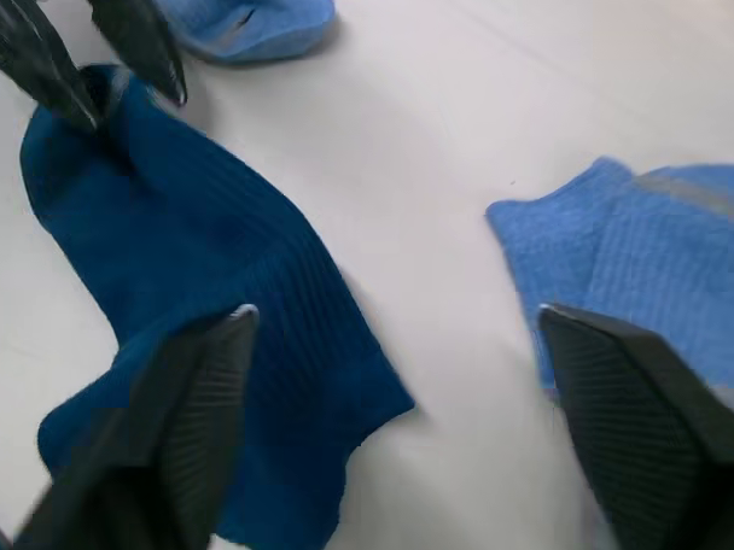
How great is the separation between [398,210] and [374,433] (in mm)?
83

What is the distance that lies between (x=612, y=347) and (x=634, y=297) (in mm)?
91

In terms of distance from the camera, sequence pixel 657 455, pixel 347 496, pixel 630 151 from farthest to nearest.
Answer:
pixel 630 151 > pixel 347 496 > pixel 657 455

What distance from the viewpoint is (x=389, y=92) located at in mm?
212

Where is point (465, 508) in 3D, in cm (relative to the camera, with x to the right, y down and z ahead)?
(2.8, 6.6, 13.3)

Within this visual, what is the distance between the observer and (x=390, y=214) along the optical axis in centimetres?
18.1

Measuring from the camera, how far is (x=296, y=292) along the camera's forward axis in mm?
139

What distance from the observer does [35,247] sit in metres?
0.168

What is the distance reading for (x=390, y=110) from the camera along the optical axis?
0.207 metres

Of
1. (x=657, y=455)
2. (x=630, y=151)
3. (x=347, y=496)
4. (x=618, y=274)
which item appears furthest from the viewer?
(x=630, y=151)

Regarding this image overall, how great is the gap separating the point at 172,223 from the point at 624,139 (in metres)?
0.189

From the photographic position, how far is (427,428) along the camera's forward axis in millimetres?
142

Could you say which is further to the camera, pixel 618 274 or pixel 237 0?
pixel 237 0

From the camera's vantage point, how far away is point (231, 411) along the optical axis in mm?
83

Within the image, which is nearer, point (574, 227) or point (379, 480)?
point (379, 480)

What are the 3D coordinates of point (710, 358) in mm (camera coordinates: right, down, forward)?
(104, 25, 142)

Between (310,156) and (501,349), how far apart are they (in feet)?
0.349

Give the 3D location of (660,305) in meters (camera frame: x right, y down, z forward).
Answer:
(0.095, 0.010, 0.151)

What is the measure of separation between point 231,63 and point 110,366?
5.87 inches

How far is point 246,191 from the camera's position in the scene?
147 mm

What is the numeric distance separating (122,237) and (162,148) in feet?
0.114

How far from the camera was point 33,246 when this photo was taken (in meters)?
0.168

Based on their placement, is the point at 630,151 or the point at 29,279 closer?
the point at 29,279
